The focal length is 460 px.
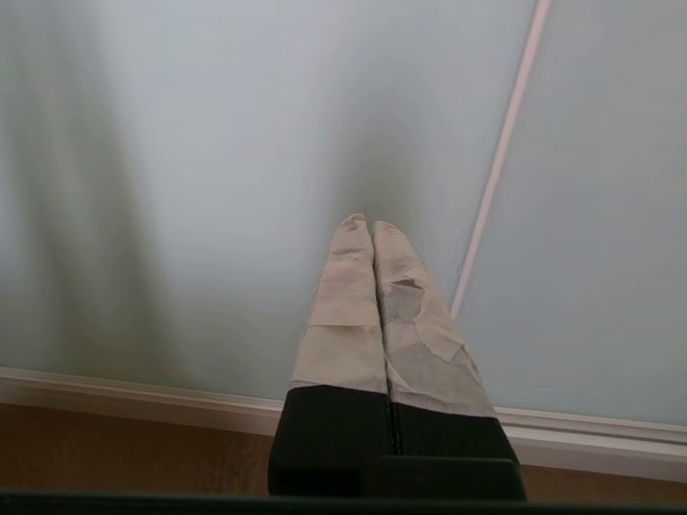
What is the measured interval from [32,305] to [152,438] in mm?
313

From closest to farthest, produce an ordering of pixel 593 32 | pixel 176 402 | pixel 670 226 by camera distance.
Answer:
1. pixel 593 32
2. pixel 670 226
3. pixel 176 402

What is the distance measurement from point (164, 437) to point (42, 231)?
423 millimetres

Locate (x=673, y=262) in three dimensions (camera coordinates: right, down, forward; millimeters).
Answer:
(442, 6, 635)

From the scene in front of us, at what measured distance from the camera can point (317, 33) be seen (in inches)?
19.13

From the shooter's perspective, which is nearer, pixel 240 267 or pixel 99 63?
pixel 99 63

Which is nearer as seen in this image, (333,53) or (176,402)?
(333,53)

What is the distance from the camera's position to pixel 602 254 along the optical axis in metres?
0.630

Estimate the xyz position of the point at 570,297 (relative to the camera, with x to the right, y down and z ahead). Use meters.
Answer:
(0.322, 0.057, 0.672)

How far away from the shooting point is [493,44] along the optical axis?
486 millimetres

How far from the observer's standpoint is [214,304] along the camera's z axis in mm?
702

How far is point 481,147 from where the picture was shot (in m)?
0.549

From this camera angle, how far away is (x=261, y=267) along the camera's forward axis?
65.9 cm

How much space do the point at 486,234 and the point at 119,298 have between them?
55.5 centimetres

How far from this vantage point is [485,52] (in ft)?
1.613

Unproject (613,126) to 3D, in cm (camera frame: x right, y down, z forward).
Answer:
(30.3, -14.8, 53.1)

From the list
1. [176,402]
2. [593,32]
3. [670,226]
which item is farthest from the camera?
[176,402]

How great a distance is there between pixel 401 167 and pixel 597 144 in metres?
0.226

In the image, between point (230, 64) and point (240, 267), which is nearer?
point (230, 64)

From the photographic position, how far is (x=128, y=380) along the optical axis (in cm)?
81.4

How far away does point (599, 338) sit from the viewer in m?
0.716

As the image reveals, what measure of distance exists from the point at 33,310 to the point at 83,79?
1.369 ft

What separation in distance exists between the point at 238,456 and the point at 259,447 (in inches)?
1.54
